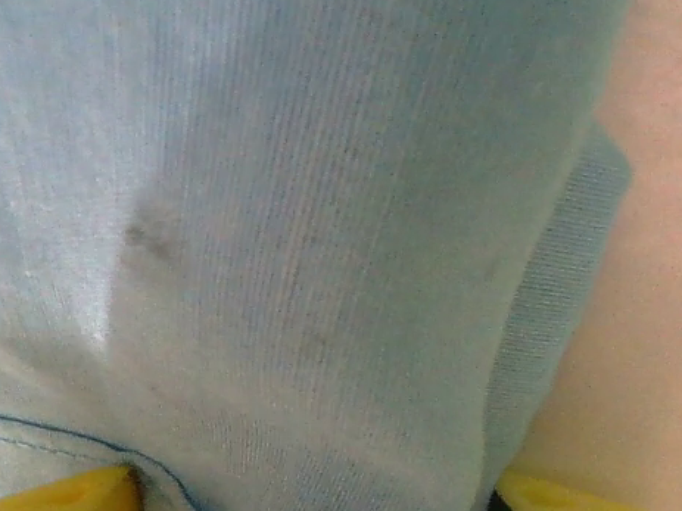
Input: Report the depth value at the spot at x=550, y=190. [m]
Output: 0.069m
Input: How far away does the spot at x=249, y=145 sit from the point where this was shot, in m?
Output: 0.064m
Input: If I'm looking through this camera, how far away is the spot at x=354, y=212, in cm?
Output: 6.5cm
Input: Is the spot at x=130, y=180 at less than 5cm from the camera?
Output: no
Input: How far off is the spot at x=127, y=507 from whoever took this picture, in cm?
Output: 8.2cm
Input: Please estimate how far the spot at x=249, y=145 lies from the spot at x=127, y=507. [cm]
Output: 5.7cm
